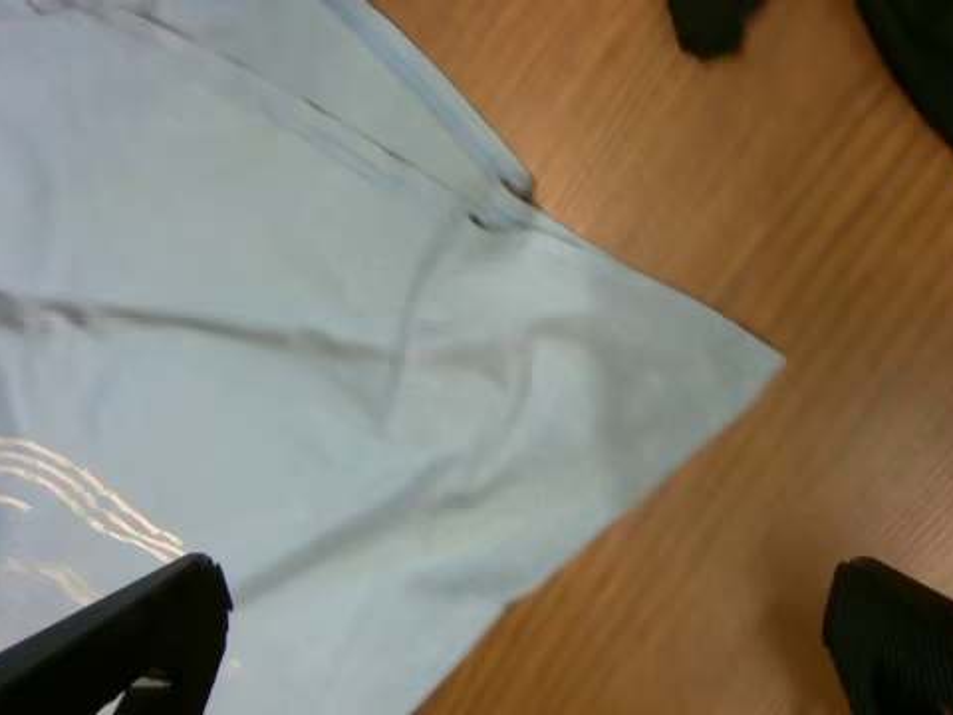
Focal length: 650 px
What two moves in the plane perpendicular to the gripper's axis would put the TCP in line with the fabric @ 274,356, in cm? The alignment correction needed for the fabric @ 274,356 in the gripper's frame is 12.9 cm to the left and 6.5 cm down.
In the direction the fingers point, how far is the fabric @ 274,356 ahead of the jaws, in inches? Estimated 8.8 in.
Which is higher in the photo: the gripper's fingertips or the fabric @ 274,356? In the photo, the fabric @ 274,356 appears higher than the gripper's fingertips.
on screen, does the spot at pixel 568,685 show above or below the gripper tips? In the picture, the spot at pixel 568,685 is below the gripper tips.
